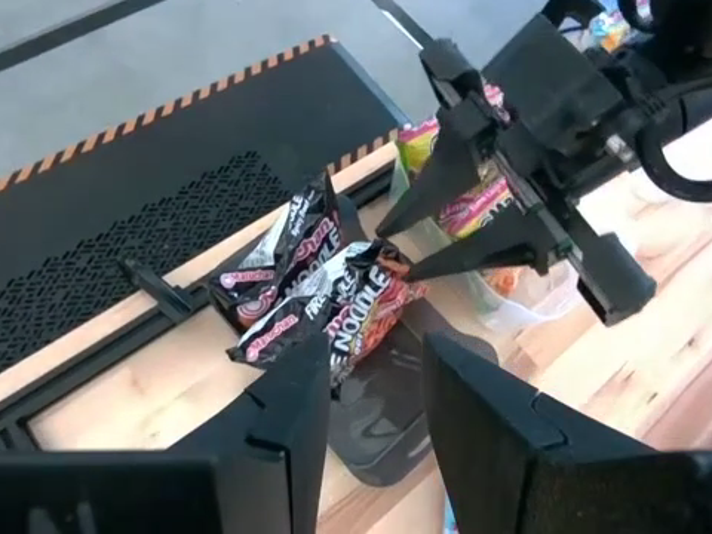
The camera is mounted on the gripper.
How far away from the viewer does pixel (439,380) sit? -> 0.091 m or so.
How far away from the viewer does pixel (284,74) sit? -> 1.536 m or so.
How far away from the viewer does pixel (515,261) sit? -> 0.272 m or so.
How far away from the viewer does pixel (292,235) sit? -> 0.345 m or so.
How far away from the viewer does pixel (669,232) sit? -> 0.541 m or so.
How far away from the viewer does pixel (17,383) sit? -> 0.357 m or so.
